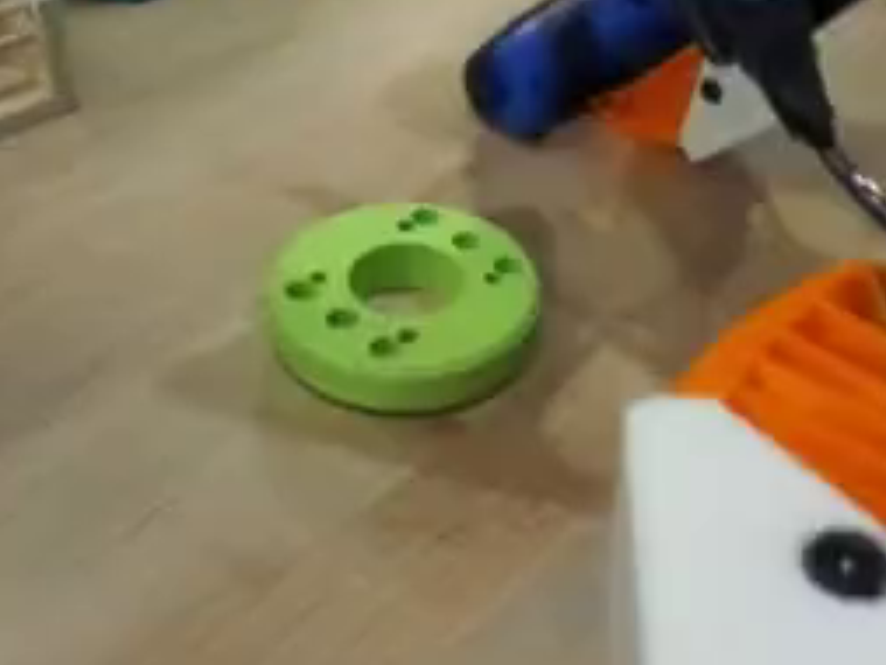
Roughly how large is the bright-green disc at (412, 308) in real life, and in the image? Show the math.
Actual size ≈ 8.5 cm
Edge pixels: (267, 308), (537, 308)
Apparent size = 537 − 267 = 270 px
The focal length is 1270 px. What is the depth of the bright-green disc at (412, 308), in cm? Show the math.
Depth = focal length × actual size ÷ apparent size = 1270 × 8.5 ÷ 270 = 40.0 cm
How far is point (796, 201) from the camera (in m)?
0.510
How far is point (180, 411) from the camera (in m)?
0.388
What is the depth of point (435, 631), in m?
0.334
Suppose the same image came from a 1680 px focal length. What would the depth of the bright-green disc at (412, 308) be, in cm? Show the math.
Depth = focal length × actual size ÷ apparent size = 1680 × 8.5 ÷ 270 = 52.9 cm
